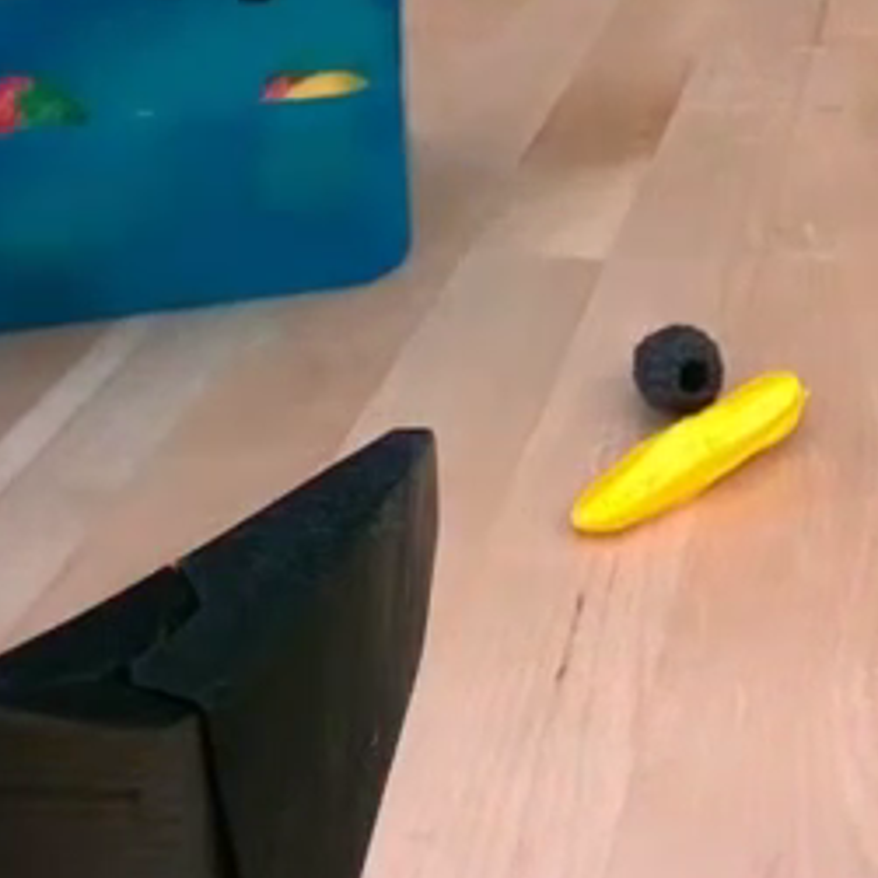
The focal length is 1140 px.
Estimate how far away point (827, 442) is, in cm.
27.9
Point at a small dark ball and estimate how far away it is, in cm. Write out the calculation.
Location: (680, 355)
Endpoints: (634, 370), (722, 370)
Span in the image = 722 - 634 = 88 px
Real span ≈ 2.2 cm
Depth = focal length × real span / span in the image = 1140 × 2.2 / 88 = 28.5 cm
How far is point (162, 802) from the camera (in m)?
0.060
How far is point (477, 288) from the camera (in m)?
0.344
